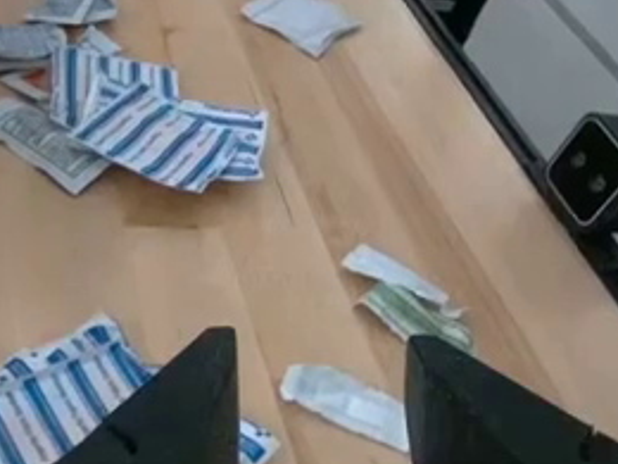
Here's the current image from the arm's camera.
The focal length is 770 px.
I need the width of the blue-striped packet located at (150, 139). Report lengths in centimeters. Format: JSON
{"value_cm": 6.4}
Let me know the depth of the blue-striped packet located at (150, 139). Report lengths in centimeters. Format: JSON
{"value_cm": 35.0}
